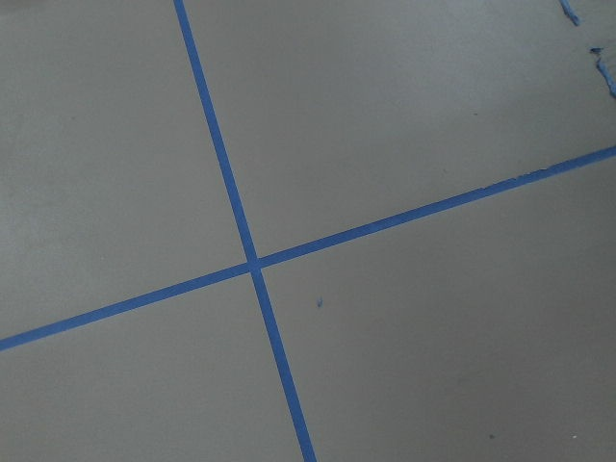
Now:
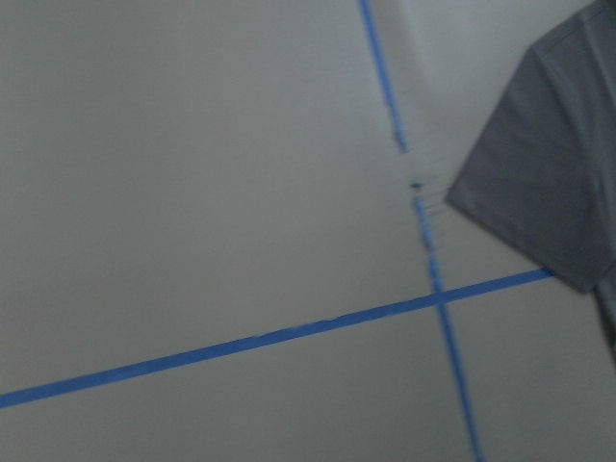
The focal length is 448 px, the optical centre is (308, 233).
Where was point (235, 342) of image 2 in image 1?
[459, 200]
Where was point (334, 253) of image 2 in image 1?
[531, 118]
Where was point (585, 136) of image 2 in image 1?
out of view
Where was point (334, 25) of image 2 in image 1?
out of view
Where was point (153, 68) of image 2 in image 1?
out of view
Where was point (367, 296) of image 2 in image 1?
[569, 150]
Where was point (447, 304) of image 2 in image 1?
out of view
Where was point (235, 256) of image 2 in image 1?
[443, 131]
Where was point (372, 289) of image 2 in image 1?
[573, 143]
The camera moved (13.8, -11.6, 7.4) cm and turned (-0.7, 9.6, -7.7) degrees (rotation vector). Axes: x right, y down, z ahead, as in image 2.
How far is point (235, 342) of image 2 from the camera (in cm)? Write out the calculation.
Same point in image 1: (459, 200)
Lens distortion: small
Without the rotation = (459, 200) rotated by (0.7, -9.6, 7.7) degrees = (383, 211)
Parallax in x = 383 − 235 = 148 px
Pixels from centre = 383 − 308 = 75 px
Depth = (focal length × move right − pixels from centre × move ahead) ÷ parallax = (448 × 13.8 − 75 × 7.4) ÷ 148 = (6182.4 − 555) ÷ 148 = 5627.4 ÷ 148 = 38.0 cm
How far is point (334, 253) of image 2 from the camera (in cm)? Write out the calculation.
Same point in image 1: (531, 118)
Lens distortion: small
Without the rotation = (531, 118) rotated by (0.7, -9.6, 7.7) degrees = (457, 144)
Parallax in x = 457 − 334 = 123 px
Pixels from centre = 457 − 308 = 149 px
Depth = (focal length × move right − pixels from centre × move ahead) ÷ parallax = (448 × 13.8 − 149 × 7.4) ÷ 123 = (6182.4 − 1102.6) ÷ 123 = 5079.8 ÷ 123 = 41.3 cm
